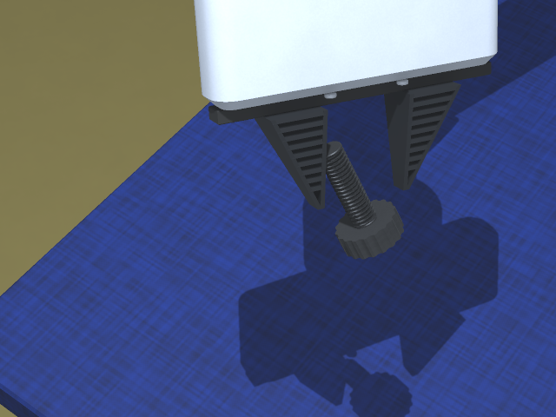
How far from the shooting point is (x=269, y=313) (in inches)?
27.11

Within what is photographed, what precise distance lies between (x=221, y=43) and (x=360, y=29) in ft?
0.196

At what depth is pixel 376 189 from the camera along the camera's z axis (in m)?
0.749

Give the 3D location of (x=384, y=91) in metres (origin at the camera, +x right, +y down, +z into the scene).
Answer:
(0.045, -0.049, 0.478)

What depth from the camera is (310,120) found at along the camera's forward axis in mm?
464

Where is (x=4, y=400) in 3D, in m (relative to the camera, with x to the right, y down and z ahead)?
(-0.161, 0.114, 0.671)

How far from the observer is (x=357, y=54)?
18.03 inches

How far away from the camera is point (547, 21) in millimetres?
852

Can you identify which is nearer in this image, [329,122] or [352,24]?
[352,24]

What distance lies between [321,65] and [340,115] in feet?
1.119

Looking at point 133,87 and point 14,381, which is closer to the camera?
point 14,381

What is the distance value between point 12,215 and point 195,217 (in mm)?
1105

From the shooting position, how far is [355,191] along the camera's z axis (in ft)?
1.596

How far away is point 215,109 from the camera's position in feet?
1.474

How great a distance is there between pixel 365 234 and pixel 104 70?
5.089 feet

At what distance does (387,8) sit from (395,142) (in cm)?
6.5

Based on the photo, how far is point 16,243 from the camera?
174.5 cm

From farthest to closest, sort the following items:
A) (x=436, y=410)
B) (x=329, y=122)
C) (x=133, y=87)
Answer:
(x=133, y=87) > (x=329, y=122) > (x=436, y=410)

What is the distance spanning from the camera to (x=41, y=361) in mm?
668

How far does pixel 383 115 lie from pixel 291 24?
14.05 inches

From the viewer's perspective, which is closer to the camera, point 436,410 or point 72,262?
point 436,410

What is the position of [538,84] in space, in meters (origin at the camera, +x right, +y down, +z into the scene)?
(0.185, -0.088, 0.810)

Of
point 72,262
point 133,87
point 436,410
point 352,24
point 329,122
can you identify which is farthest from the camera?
point 133,87
